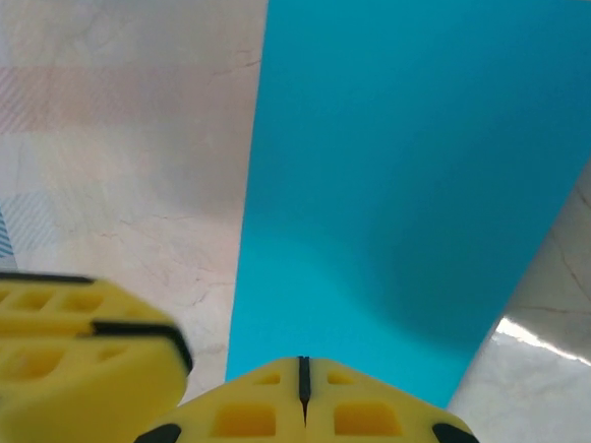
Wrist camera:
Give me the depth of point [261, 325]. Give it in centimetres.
Roughly 17.1 centimetres.

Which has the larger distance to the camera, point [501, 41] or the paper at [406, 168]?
The paper at [406, 168].

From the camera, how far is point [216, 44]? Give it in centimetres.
Roughly 14.4 centimetres.

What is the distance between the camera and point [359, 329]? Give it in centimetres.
Roughly 13.2 centimetres.

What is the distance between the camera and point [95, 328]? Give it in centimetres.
Roughly 9.8 centimetres.

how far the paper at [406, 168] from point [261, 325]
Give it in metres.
Roughly 0.099 metres.

